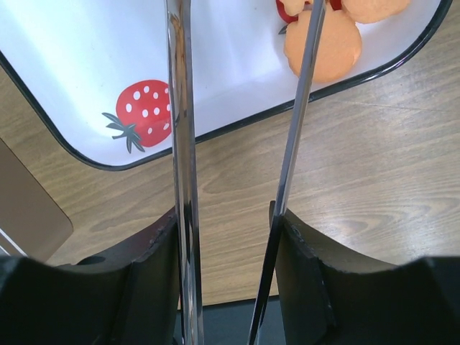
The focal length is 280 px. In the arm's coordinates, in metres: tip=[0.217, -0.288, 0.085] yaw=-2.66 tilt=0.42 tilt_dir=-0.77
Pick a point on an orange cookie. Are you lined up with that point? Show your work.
Orange cookie: at (341, 42)
Where the gripper would land: (242, 153)
Offset right in the image ≈ 0.054 m
Offset up in the image ≈ 0.078 m
Image right, in the arm's axes = (cos(yaw), sin(yaw)) = (cos(-2.66), sin(-2.66)) = (-0.886, -0.463)
Image up, in the arm's axes = (-sin(yaw), cos(yaw)) = (0.463, -0.886)
Move = offset right * image right + offset up * image up = 0.054 * (-0.886, -0.463) + 0.078 * (0.463, -0.886) = (-0.012, -0.094) m
Goal = tip + move = (0.217, -0.288) + (-0.012, -0.094) = (0.205, -0.382) m
Distance to move = sqrt((-0.012)^2 + (-0.094)^2) = 0.095 m
Lined up (within 0.02 m)? 0.095 >= 0.02, so no
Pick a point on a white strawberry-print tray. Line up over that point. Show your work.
White strawberry-print tray: at (87, 60)
Where the gripper would land: (242, 153)
Offset right in the image ≈ -0.107 m
Offset up in the image ≈ 0.066 m
Image right, in the arm's axes = (cos(yaw), sin(yaw)) = (cos(-2.66), sin(-2.66)) = (-0.886, -0.463)
Image up, in the arm's axes = (-sin(yaw), cos(yaw)) = (0.463, -0.886)
Move = offset right * image right + offset up * image up = -0.107 * (-0.886, -0.463) + 0.066 * (0.463, -0.886) = (0.125, -0.009) m
Goal = tip + move = (0.217, -0.288) + (0.125, -0.009) = (0.342, -0.297) m
Distance to move = sqrt(0.125^2 + (-0.009)^2) = 0.125 m
Lined up before moving (within 0.02 m)? 0.125 >= 0.02, so no
